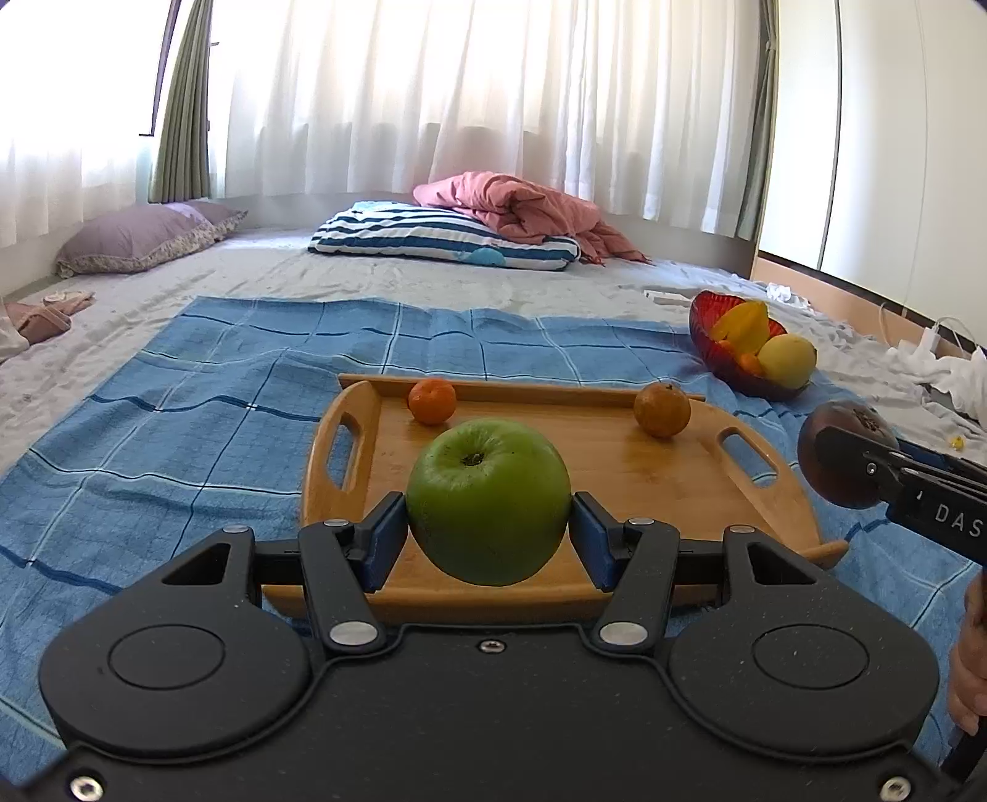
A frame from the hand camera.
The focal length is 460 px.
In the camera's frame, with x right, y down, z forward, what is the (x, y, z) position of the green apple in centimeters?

(-0.1, 3.0, 12.5)

